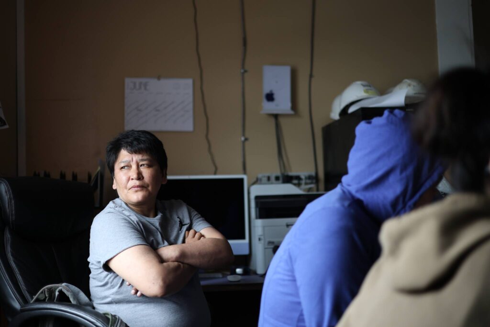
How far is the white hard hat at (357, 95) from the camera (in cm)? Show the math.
Opposite edges: (339, 114), (378, 92)
Actual size ≈ 28.0 cm
Apparent size = sqrt((378 - 339)^2 + (114 - 92)^2) = 45 px
Focal length ≈ 450 px
Distance from the camera = focal length * actual size / apparent size = 450 * 28.0 / 45 = 280.0 cm
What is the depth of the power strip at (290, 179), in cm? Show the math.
Opposite edges: (255, 180), (316, 180)
Actual size ≈ 41.1 cm
Apparent size = 316 - 255 = 61 px
Distance from the camera = focal length * actual size / apparent size = 450 * 41.1 / 61 = 303.2 cm
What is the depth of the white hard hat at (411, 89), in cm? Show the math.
Opposite edges: (400, 82), (422, 100)
Actual size ≈ 16.5 cm
Apparent size = sqrt((422 - 400)^2 + (100 - 82)^2) = 28 px
Distance from the camera = focal length * actual size / apparent size = 450 * 16.5 / 28 = 265.2 cm
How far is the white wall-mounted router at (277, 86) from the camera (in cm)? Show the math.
Opposite edges: (278, 65), (277, 114)
Actual size ≈ 33.8 cm
Apparent size = sqrt((278 - 277)^2 + (114 - 65)^2) = 49 px
Distance from the camera = focal length * actual size / apparent size = 450 * 33.8 / 49 = 310.4 cm
